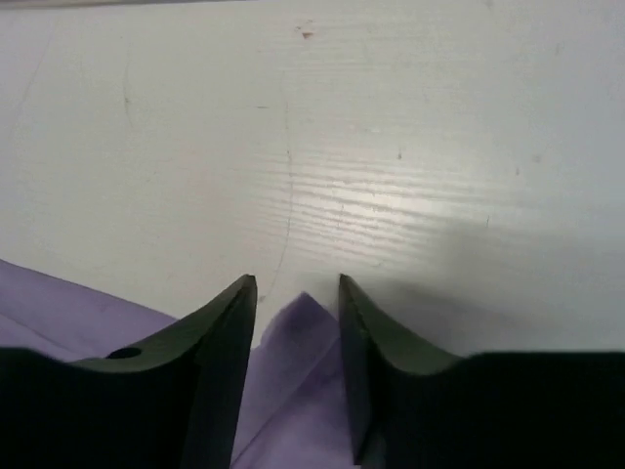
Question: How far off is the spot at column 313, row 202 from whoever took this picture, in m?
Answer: From where the picture was taken, the spot at column 313, row 202 is about 0.218 m away.

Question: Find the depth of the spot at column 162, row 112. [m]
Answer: In this image, the depth of the spot at column 162, row 112 is roughly 0.251 m.

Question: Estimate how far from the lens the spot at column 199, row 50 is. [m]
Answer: The range from the camera to the spot at column 199, row 50 is 0.242 m.

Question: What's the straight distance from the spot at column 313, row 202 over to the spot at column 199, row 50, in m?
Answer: From the spot at column 313, row 202 to the spot at column 199, row 50 it is 0.126 m.

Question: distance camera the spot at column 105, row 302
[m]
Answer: Measured from the camera, the spot at column 105, row 302 is 0.268 m away.

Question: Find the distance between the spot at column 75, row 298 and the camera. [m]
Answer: The spot at column 75, row 298 lies at roughly 0.277 m from the camera.

